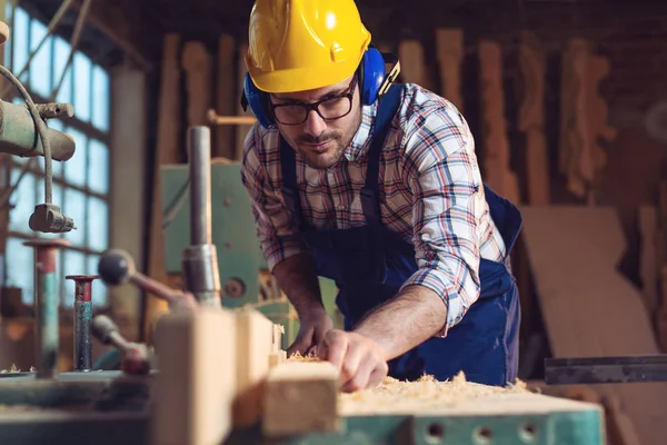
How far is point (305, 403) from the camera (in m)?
0.930
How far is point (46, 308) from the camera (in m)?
1.209
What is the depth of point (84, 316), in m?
1.764
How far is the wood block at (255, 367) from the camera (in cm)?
98.5
